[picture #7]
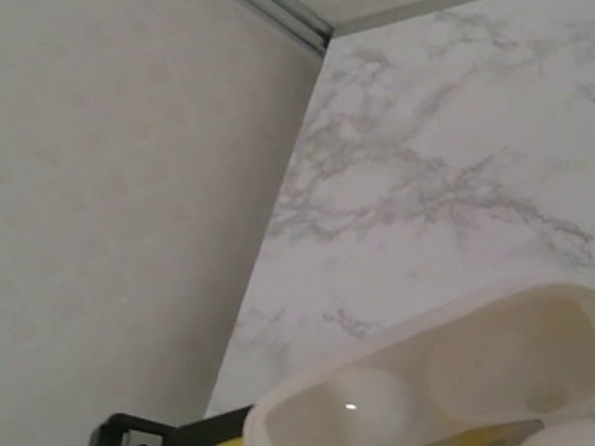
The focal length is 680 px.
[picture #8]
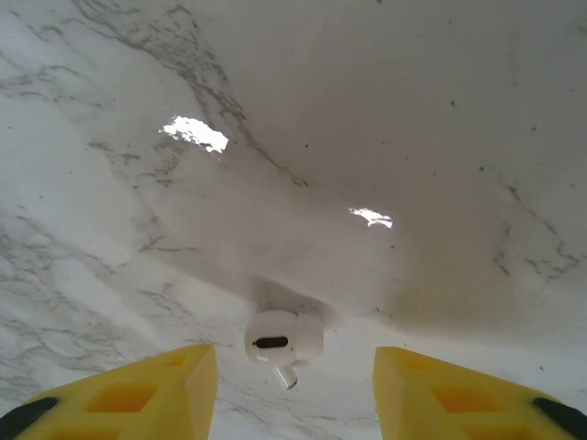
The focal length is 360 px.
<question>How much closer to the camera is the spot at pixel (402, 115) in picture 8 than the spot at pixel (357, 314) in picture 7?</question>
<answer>544 millimetres</answer>
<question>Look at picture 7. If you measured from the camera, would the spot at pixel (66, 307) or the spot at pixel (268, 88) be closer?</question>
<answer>the spot at pixel (66, 307)</answer>
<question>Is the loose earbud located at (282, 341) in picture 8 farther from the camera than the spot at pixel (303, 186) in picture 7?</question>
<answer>no</answer>
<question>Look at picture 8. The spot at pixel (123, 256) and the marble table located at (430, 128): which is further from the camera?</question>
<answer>the spot at pixel (123, 256)</answer>
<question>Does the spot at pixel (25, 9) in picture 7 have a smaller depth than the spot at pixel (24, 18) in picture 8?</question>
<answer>no</answer>
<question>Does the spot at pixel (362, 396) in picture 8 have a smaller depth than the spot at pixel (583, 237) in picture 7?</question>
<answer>yes</answer>
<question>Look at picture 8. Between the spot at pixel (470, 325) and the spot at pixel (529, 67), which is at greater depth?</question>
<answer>the spot at pixel (470, 325)</answer>
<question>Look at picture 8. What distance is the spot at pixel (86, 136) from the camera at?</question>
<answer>roughly 84 millimetres</answer>
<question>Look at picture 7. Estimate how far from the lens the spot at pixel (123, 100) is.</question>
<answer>roughly 742 millimetres</answer>
